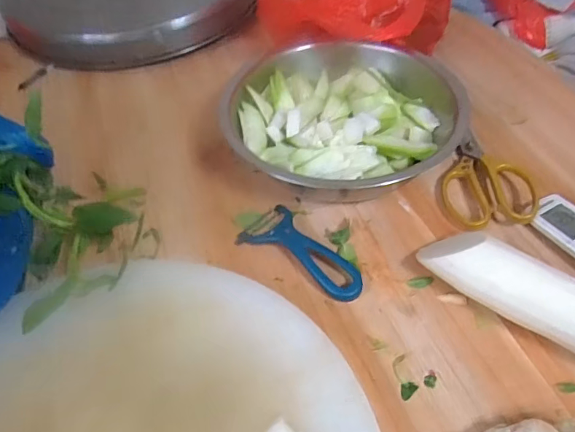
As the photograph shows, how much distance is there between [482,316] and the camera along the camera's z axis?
1.391 feet

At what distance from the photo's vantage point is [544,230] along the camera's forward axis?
46.9 centimetres

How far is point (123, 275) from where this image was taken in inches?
17.37

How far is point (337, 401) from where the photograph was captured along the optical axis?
357mm

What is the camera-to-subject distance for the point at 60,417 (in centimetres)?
36.5

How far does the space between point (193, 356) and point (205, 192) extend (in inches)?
8.78

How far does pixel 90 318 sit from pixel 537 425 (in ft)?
1.21

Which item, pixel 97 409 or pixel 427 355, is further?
pixel 427 355

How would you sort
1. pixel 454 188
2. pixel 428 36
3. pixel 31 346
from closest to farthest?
pixel 31 346 < pixel 454 188 < pixel 428 36

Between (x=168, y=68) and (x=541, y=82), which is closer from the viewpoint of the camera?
(x=541, y=82)

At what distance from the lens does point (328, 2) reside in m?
0.60

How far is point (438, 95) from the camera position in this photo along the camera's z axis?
547mm

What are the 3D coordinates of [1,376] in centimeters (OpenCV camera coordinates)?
(-22.6, 12.7, 38.5)

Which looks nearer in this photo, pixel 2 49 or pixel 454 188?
pixel 454 188

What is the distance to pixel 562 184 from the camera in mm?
531

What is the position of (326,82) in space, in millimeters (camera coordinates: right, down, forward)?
(49, -167, 581)

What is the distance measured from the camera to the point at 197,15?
0.72 metres

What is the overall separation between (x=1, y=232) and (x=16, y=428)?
160mm

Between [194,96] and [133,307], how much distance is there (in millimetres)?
356

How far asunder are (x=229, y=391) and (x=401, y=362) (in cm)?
15.1

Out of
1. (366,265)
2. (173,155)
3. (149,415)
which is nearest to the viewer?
(149,415)

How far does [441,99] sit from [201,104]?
1.057ft

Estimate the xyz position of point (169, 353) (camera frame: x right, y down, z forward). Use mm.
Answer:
(-96, 112, 388)
